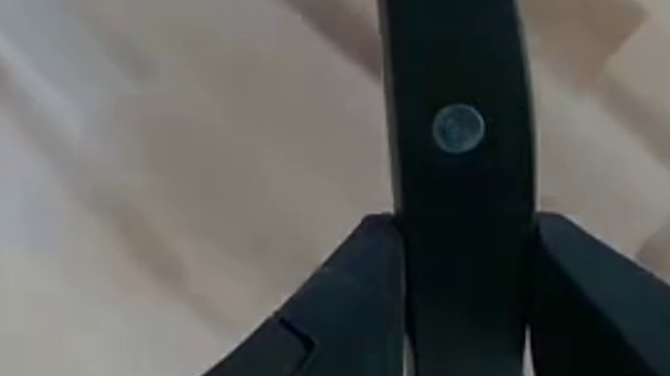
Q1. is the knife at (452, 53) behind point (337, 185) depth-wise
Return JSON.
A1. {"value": false}

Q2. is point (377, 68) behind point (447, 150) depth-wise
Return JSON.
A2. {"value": true}

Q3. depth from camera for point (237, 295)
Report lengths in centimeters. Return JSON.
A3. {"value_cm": 26.8}

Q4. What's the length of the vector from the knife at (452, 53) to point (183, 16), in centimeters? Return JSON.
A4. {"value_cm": 22.1}

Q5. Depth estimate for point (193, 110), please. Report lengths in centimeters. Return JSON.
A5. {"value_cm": 28.7}

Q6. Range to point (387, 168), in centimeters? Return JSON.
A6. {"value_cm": 27.4}

